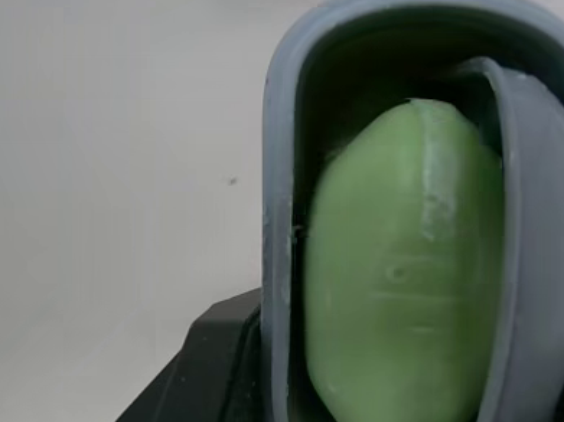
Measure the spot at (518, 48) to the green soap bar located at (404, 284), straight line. Around 1.5 inches.
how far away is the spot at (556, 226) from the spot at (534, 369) The distance is about 0.6 inches.
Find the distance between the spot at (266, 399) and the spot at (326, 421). Looks like 0.4 inches.
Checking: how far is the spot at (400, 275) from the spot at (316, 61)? I'd say 1.1 inches.
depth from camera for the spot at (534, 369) Depth: 2.3 inches.
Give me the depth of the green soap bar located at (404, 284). Depth: 2.4 inches.
